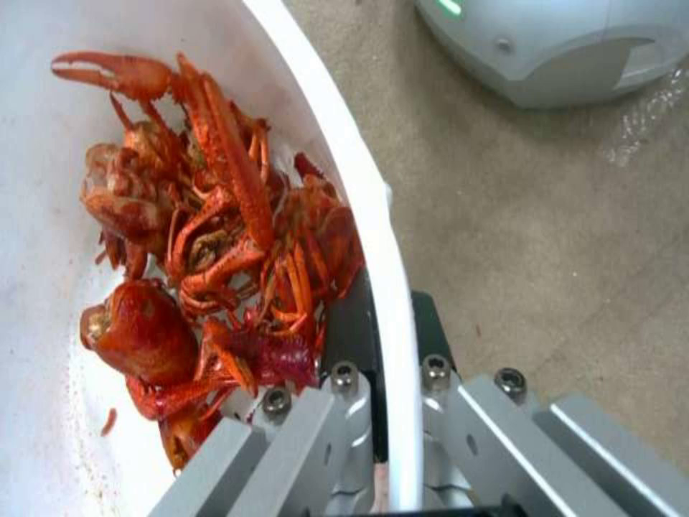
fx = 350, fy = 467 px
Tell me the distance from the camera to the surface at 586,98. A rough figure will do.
It's about 55 centimeters away.

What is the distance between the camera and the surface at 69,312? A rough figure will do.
Approximately 22 centimeters.

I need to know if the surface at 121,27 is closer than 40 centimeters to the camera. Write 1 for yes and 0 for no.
1

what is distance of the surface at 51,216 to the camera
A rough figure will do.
21 centimeters from the camera.

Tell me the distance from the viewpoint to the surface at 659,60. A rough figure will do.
The surface at 659,60 sits about 47 centimeters away.

